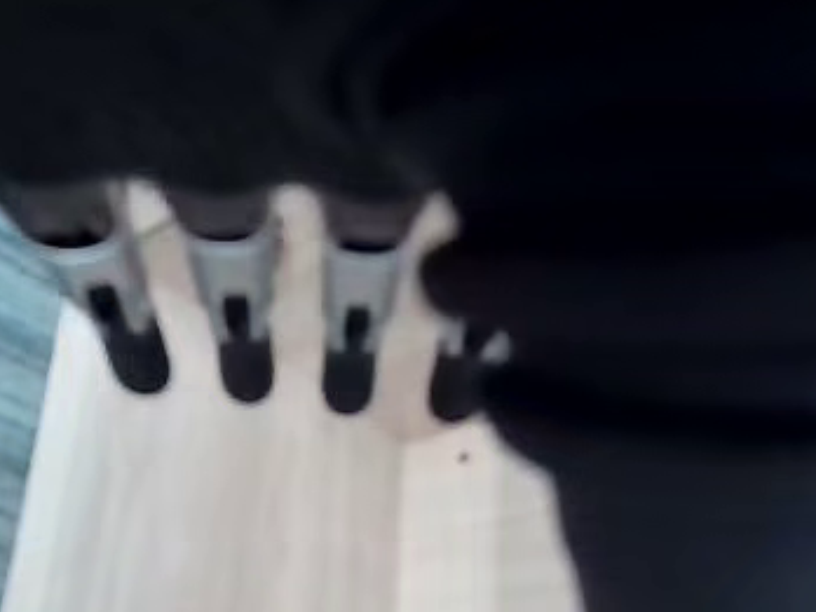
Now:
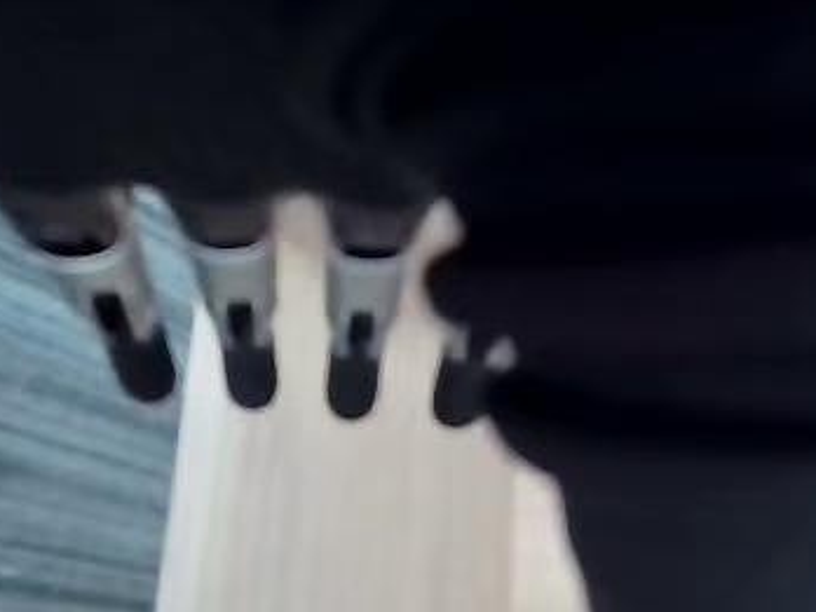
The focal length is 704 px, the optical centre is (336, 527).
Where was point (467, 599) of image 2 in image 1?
out of view
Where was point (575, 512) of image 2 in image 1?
on the gripper
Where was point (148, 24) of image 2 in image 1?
on the gripper
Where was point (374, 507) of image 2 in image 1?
[242, 550]
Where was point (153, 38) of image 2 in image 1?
on the gripper
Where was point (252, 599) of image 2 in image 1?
out of view
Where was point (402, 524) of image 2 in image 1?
[274, 567]
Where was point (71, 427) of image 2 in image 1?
out of view
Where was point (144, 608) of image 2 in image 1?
out of view
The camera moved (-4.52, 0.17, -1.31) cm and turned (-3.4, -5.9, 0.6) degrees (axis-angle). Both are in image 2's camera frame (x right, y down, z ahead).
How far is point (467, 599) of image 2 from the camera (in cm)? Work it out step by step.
Same point in image 1: out of view, so can't triangulate
Estimated depth ~ 62.5 cm
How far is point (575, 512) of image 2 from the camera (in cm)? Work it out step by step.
Same point in image 1: it moves with the camera, so can't triangulate
Estimated depth ~ 5.7 cm
